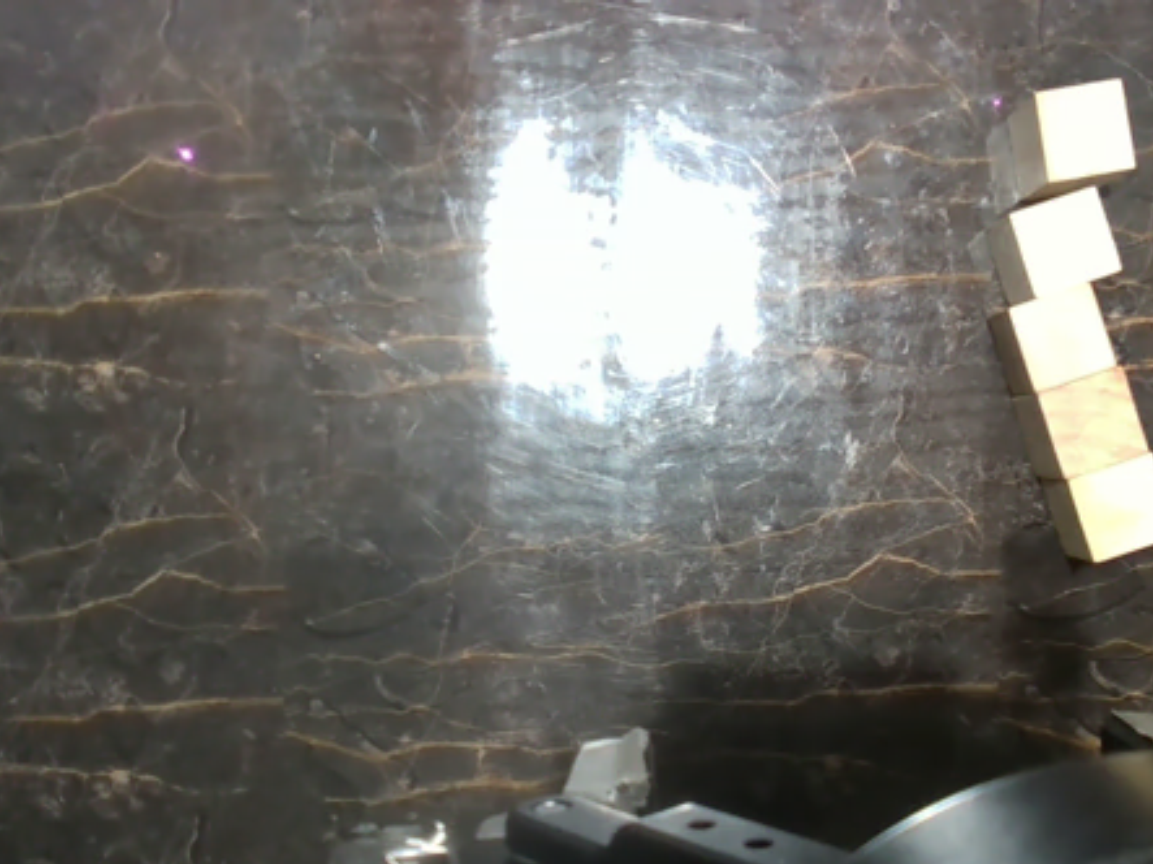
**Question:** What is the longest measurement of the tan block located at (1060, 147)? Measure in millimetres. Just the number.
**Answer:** 48

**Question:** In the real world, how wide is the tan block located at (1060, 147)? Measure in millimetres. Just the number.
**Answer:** 33

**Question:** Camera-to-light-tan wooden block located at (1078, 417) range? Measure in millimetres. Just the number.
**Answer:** 394

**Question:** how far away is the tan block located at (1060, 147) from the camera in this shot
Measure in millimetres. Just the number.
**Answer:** 391

